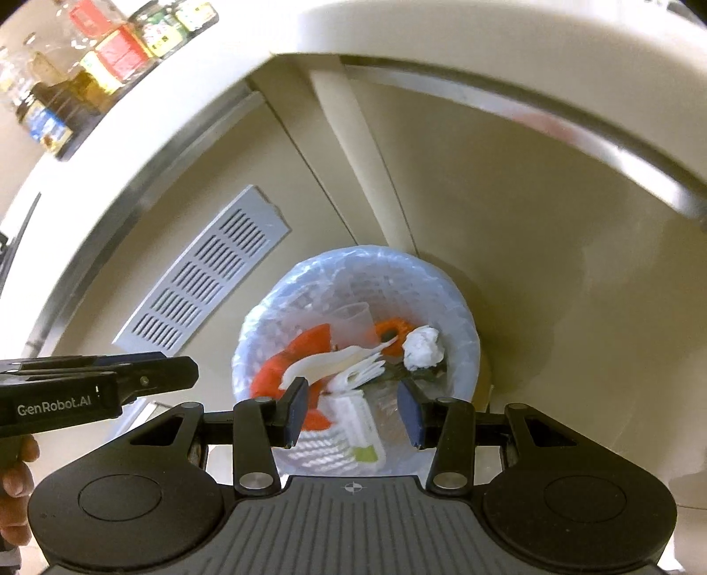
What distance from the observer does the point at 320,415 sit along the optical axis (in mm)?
302

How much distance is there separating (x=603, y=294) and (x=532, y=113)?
0.13 meters

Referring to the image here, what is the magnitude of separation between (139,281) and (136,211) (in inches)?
2.98

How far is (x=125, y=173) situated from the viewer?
0.20 m

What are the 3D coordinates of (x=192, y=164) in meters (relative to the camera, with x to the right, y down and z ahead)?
(-0.139, -0.125, 0.249)

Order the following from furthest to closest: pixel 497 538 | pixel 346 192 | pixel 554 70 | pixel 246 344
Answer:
pixel 346 192 → pixel 246 344 → pixel 554 70 → pixel 497 538

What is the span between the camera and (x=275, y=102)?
261 millimetres

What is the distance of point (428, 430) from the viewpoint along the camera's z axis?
0.313 ft

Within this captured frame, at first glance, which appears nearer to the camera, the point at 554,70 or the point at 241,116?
the point at 554,70

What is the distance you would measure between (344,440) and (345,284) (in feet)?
0.56

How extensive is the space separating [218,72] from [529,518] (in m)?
0.30

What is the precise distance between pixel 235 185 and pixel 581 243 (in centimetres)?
29.3

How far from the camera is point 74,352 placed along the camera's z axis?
0.26 metres

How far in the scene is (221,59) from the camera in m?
0.19

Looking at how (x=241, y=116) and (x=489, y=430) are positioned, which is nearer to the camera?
(x=489, y=430)

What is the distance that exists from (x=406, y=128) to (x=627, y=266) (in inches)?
7.07

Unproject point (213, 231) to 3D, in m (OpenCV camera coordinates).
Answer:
(-0.137, -0.074, 0.305)

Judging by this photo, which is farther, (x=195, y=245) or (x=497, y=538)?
(x=195, y=245)

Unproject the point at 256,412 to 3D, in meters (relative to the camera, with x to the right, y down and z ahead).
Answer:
(-0.027, 0.030, 0.088)

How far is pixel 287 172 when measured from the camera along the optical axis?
0.32 metres

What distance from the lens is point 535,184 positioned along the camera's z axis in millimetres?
161

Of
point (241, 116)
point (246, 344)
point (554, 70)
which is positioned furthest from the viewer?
point (246, 344)

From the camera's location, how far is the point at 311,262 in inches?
14.25
